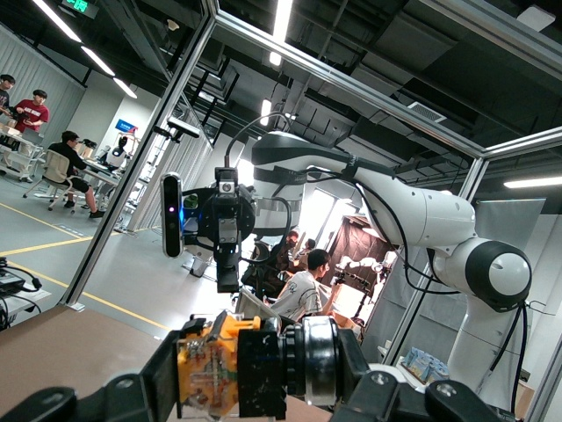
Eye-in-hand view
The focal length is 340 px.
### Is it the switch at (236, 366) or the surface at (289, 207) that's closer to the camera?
The switch at (236, 366)

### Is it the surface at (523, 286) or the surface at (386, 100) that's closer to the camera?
The surface at (523, 286)

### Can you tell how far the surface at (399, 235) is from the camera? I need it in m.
0.541 meters

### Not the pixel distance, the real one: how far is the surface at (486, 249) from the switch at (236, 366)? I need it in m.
0.511 meters

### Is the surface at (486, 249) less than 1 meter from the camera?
Yes

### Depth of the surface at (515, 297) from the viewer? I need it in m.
0.506 meters

